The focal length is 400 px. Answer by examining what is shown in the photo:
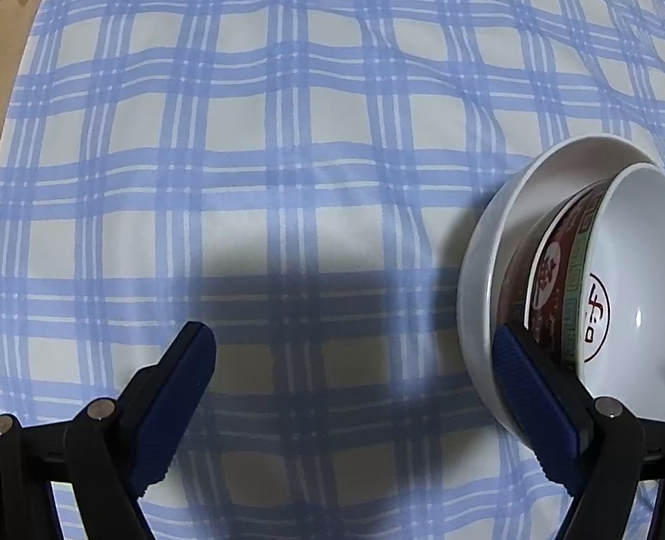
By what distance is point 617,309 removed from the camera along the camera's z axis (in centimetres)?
15.1

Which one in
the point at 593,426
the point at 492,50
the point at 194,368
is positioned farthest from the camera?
the point at 492,50

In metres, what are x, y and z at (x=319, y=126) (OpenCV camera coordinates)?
(-0.006, -0.065, 0.172)

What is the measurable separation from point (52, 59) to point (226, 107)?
11.9 centimetres

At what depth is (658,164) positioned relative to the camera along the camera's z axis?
18.6 centimetres

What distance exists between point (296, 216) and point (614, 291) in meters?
0.151

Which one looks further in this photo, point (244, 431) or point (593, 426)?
point (244, 431)

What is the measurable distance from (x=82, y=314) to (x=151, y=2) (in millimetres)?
170

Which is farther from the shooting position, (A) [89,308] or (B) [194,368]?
(A) [89,308]

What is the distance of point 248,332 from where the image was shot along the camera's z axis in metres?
0.162

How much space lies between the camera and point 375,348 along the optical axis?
0.544 feet

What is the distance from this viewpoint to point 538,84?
7.36 inches

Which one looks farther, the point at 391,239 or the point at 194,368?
the point at 391,239

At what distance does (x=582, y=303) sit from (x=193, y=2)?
22.9 centimetres

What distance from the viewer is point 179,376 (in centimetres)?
9.0

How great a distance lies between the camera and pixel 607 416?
0.215ft

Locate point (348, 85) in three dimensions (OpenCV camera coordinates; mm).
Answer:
(7, -89, 176)

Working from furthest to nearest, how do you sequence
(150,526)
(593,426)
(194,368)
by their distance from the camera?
(150,526)
(194,368)
(593,426)

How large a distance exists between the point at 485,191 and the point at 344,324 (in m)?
0.091

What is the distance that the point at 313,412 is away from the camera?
0.162 metres

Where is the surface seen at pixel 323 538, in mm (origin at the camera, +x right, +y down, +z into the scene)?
(-6, 129, 157)

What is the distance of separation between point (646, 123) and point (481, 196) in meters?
0.154

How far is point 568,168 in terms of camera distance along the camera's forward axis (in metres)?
0.132
